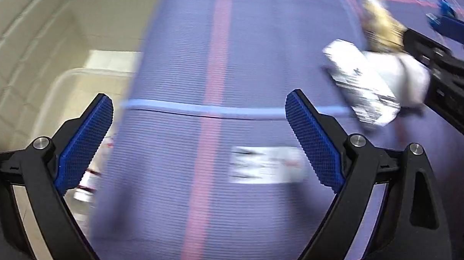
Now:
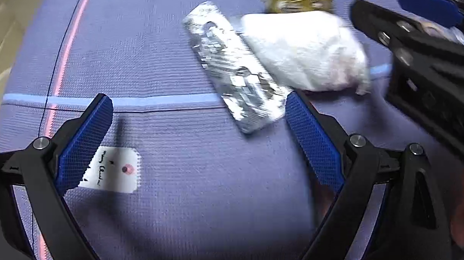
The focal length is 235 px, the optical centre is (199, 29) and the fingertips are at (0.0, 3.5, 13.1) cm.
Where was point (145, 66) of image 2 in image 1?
[291, 83]
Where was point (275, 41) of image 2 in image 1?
[385, 70]
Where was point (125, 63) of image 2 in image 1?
[270, 80]
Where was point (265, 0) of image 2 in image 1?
[371, 42]
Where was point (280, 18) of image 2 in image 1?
[385, 56]
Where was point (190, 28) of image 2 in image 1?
[329, 57]
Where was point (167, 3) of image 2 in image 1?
[295, 34]
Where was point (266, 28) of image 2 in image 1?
[379, 61]
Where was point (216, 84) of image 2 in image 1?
[350, 99]
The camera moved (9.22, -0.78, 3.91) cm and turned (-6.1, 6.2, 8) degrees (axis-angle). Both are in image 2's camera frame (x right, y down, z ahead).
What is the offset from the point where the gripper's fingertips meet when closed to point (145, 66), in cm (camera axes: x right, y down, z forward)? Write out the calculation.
In image 1: (291, 83)
Lens distortion: too large to triangulate
Depth ≈ 14.4 cm
Right of the camera = (x - centre x) · depth / focal length = (145 - 199) · 14.4 / 235 = -3.3 cm
Down from the camera = (y - centre y) · depth / focal length = (66 - 29) · 14.4 / 235 = 2.3 cm
From the fingertips = (right, down, depth) - fingertips = (-3.3, 2.3, 14.4) - (0.0, 3.5, 13.1) = (-3.3, -1.2, 1.3) cm
Between the fingers? no
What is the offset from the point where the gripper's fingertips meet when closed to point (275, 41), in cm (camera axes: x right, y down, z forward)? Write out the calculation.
In image 1: (385, 70)
Lens distortion: too large to triangulate
Depth ≈ 11.6 cm
Right of the camera = (x - centre x) · depth / focal length = (275 - 199) · 11.6 / 235 = 3.8 cm
Down from the camera = (y - centre y) · depth / focal length = (41 - 29) · 11.6 / 235 = 0.6 cm
From the fingertips = (right, down, depth) - fingertips = (3.8, 0.6, 11.6) - (0.0, 3.5, 13.1) = (3.8, -2.9, -1.5) cm
Between the fingers? no
